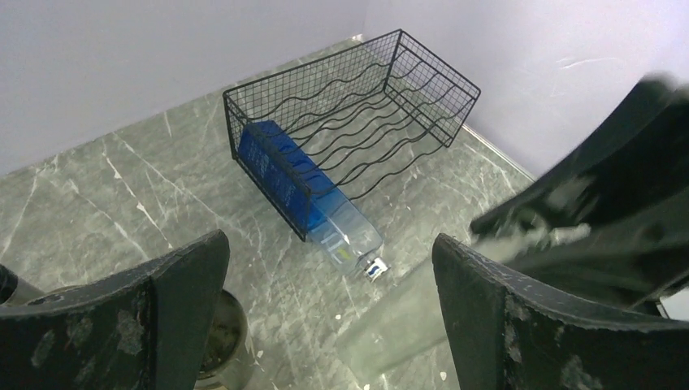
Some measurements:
quick one: x, y, z of the blue bottle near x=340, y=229 from the camera in m? axes x right, y down, z forward. Answer: [-0.004, 0.046, 0.498]
